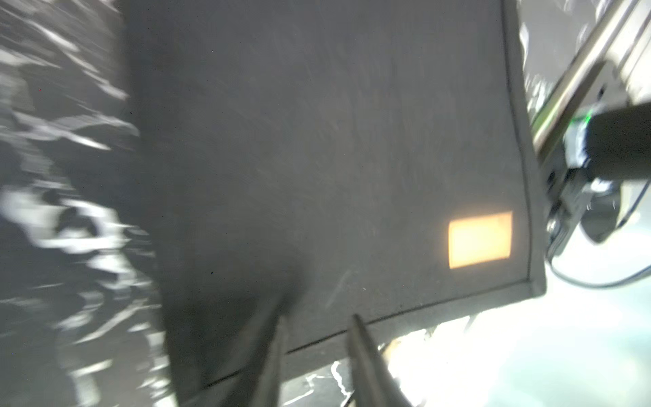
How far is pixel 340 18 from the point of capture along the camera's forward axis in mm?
136

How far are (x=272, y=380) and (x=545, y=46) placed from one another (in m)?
0.313

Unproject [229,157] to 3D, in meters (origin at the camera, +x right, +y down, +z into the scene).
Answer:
(-0.047, -0.020, 0.121)

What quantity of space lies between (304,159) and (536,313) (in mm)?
240

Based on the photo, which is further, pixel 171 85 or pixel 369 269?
pixel 369 269

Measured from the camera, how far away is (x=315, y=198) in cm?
13.3

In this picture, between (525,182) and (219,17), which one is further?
(525,182)

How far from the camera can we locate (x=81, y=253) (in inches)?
4.13

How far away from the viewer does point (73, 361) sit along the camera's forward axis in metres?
0.104

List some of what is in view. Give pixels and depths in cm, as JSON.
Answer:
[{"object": "fabric", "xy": [316, 141], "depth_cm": 13.2}]

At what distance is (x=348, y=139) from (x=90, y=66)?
0.131 metres

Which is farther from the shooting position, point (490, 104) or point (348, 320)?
point (490, 104)

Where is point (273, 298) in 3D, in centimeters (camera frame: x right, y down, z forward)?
(-2.6, 5.4, 13.0)

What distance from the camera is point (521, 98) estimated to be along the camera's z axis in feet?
0.604

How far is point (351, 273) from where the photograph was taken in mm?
142

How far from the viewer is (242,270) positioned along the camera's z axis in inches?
4.92

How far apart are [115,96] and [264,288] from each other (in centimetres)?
11.6

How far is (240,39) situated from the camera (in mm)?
122
